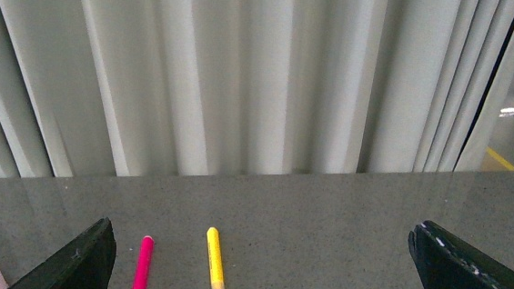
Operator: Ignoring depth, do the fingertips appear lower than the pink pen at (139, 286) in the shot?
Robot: No.
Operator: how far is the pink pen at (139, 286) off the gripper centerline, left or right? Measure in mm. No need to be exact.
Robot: Left: 114 millimeters.
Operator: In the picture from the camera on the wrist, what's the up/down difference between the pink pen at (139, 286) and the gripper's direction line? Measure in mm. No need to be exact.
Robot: Down: 287 millimeters.
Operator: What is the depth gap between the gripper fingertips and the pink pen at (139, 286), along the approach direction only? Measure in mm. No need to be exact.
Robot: About 214 millimeters.
